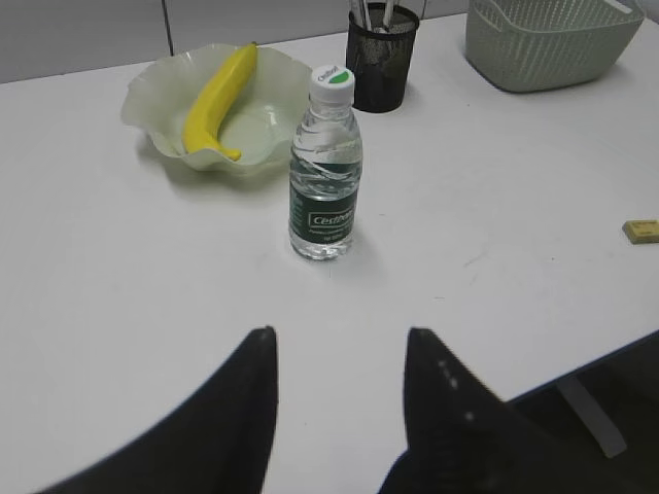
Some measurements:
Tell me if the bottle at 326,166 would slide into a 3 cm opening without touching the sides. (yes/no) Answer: No
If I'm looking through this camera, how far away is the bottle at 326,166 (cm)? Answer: 37.7 cm
